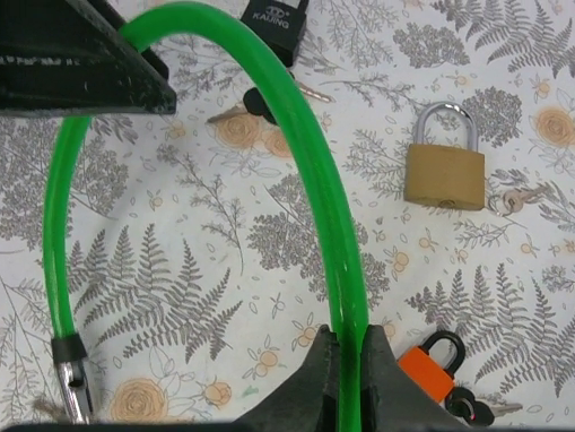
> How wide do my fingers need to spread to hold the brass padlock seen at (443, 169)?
0.065 m
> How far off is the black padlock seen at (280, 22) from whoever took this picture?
It's roughly 0.420 m from the lens.
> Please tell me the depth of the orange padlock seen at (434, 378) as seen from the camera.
Roughly 0.358 m from the viewpoint.
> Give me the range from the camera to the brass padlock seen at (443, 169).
It's roughly 0.410 m from the lens.
